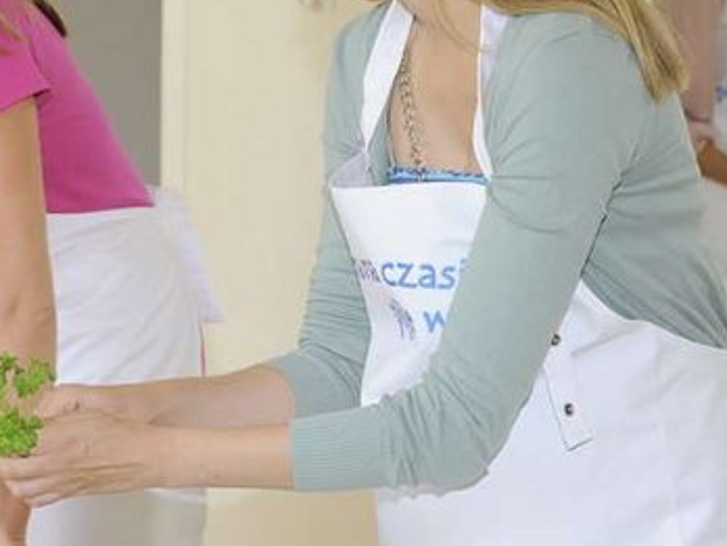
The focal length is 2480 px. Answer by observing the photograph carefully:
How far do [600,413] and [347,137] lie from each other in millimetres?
368

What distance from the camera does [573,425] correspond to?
2.14 metres

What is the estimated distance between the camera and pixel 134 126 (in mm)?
5008

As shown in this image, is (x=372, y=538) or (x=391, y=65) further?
(x=372, y=538)

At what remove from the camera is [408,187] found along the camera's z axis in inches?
84.9

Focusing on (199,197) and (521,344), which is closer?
(521,344)

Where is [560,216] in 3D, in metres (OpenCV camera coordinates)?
(0.16, -0.05, 1.99)

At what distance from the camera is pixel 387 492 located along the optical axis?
2.24 m

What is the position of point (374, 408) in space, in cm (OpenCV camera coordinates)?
(1, 11, 202)

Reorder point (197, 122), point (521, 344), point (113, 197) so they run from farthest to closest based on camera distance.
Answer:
point (197, 122), point (113, 197), point (521, 344)

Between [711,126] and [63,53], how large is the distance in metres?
2.41

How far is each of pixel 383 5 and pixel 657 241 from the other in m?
0.36

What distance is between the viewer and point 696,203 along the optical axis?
217 cm

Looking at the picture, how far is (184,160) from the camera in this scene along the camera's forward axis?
4153 millimetres

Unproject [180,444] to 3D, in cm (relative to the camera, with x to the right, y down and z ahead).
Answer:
(-15, 14, 201)

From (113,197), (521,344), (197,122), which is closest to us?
(521,344)

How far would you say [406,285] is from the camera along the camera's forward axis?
2172 mm

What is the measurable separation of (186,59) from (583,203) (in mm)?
2166

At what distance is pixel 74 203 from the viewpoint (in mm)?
2929

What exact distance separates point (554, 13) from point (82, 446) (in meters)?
0.52

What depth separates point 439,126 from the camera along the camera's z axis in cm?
221

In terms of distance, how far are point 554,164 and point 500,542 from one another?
366 mm

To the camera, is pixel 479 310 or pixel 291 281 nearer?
pixel 479 310
